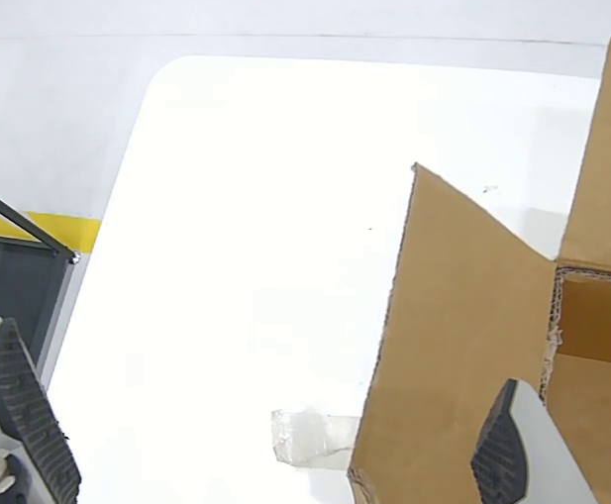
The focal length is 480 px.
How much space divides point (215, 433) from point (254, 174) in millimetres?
267

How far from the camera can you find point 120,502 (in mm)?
390

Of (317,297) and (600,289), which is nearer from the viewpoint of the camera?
(600,289)

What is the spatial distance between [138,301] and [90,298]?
0.06 meters

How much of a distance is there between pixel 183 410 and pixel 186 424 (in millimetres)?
13

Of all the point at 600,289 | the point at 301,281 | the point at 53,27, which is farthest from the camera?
the point at 53,27

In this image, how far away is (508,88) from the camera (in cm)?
52.5

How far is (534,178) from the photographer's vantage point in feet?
1.59

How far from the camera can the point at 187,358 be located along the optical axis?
0.44 meters

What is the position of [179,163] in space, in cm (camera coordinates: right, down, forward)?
(-13.7, -9.6, 53.3)

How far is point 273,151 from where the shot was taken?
0.53 metres

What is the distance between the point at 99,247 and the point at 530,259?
41.3 cm

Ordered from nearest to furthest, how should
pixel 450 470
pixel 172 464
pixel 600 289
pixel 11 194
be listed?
pixel 450 470 < pixel 600 289 < pixel 172 464 < pixel 11 194

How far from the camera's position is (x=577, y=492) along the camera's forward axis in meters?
0.09

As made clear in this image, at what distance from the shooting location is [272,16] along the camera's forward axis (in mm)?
1454

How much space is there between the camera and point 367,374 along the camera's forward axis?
1.390 ft

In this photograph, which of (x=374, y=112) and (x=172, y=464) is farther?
(x=374, y=112)

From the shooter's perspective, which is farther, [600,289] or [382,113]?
[382,113]

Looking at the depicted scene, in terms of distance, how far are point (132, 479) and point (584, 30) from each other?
1434mm

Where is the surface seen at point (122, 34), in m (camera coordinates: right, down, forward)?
(-0.555, -0.659, 1.507)

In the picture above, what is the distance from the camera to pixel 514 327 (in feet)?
0.81

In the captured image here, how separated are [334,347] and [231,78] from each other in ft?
1.08

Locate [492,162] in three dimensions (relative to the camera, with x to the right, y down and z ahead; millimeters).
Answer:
(176, -82, 496)
